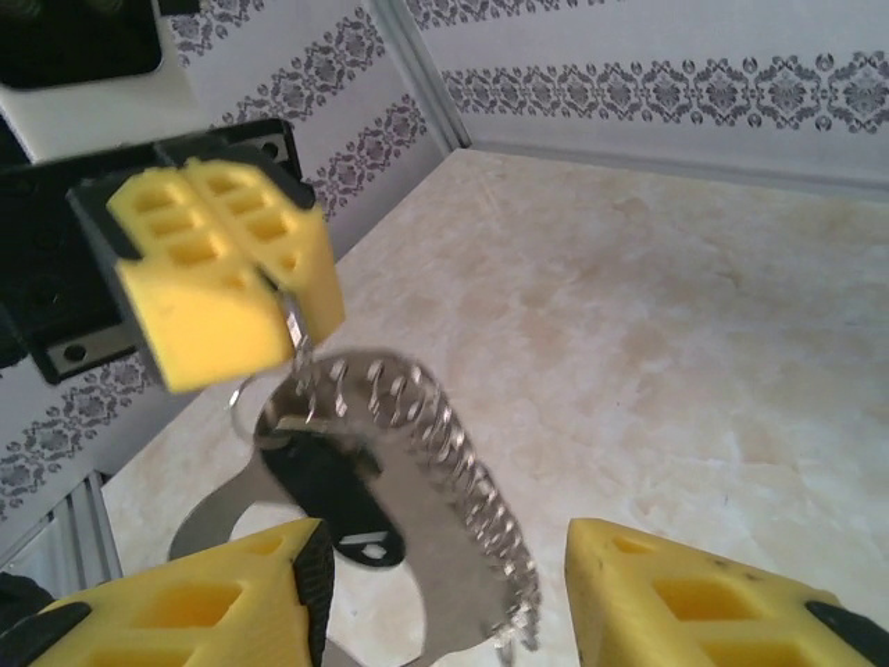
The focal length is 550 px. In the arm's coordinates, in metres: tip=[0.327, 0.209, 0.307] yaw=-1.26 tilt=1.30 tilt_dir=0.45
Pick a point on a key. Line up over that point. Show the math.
Key: pixel (327, 487)
Spot straight below the gripper: below the image
Error right in the image ≈ -0.041 m
Error up in the image ≈ 0.031 m
Image right, in the arm's axes = (cos(yaw), sin(yaw)) = (cos(-1.26), sin(-1.26)) = (0.306, -0.952)
Image up, in the arm's axes = (-sin(yaw), cos(yaw)) = (0.952, 0.306)
Move = error right × image right + error up × image up = -0.041 × (0.306, -0.952) + 0.031 × (0.952, 0.306) = (0.017, 0.049) m
New position = tip + move = (0.327, 0.209) + (0.017, 0.049) = (0.344, 0.258) m
Length of the move = √(0.017² + 0.049²) = 0.052 m
Lined up to begin with (within 0.02 m)? 0.052 ≥ 0.02, so no
